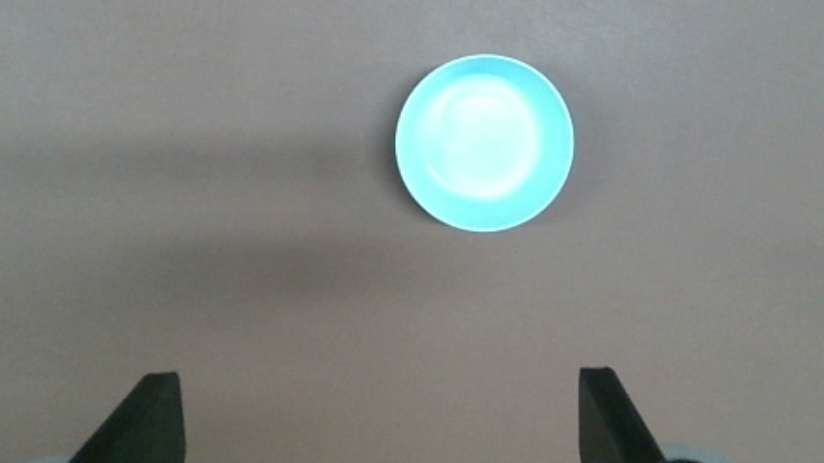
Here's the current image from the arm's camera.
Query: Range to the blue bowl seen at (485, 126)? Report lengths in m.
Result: 0.485 m.
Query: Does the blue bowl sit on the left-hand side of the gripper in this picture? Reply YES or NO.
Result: NO.
